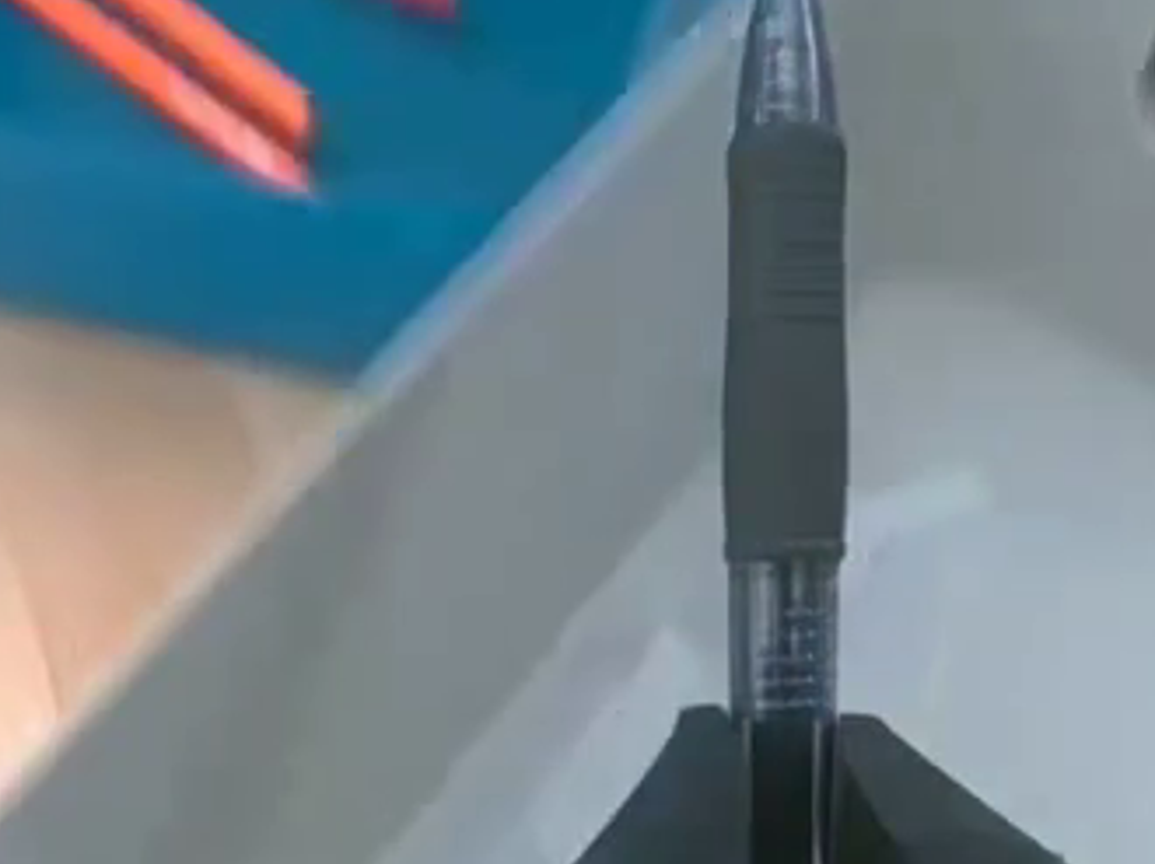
<question>From the point of view of a person staring straight into this camera, is the dark rubber grip toward their right or left?</question>
<answer>left</answer>
<question>Suppose the image is mirrored so that its top and bottom trade places. Is the dark rubber grip then on the right or left side?</question>
<answer>right</answer>
<question>After a left-right mirror of this image, would the part of the white bin near 1128,648 sit in the left or right half?</question>
<answer>left</answer>
